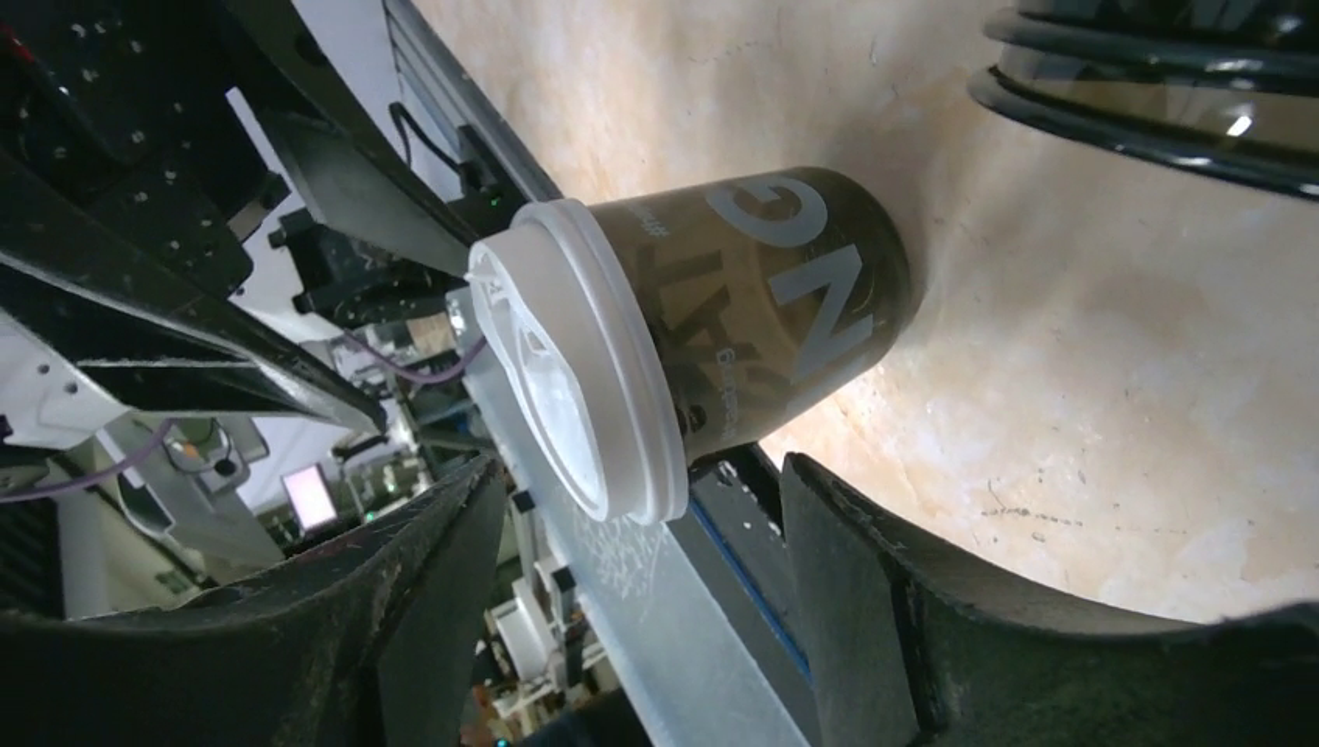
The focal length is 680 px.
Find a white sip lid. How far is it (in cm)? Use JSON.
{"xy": [560, 322], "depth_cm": 13.9}
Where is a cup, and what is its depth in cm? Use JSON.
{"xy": [685, 307], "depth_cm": 14.8}
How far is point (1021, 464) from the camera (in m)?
0.18
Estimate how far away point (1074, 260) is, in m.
0.15
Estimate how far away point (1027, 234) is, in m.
0.16
